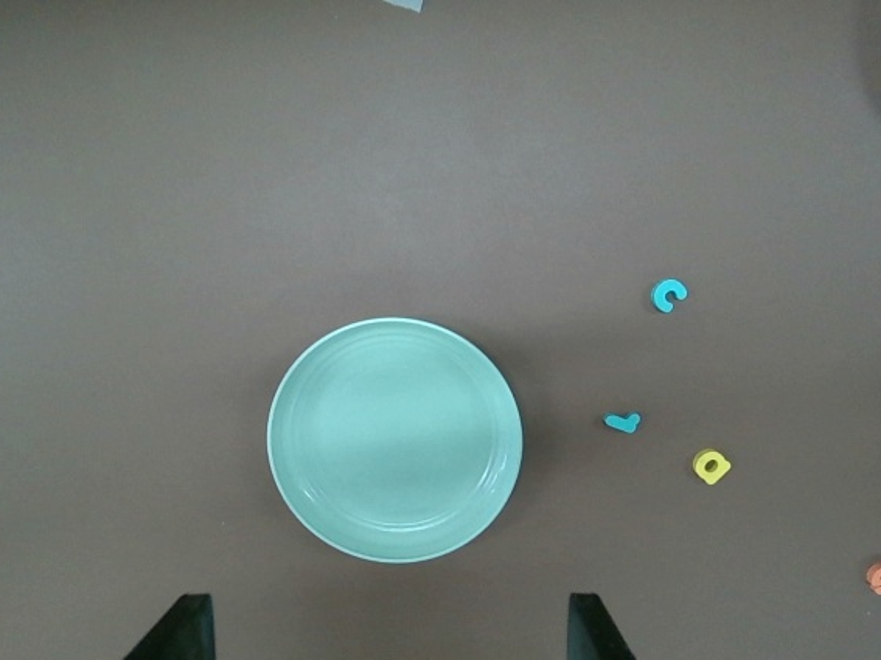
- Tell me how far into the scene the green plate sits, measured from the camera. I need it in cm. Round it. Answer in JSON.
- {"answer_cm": 49}
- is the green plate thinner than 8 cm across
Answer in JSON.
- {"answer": false}
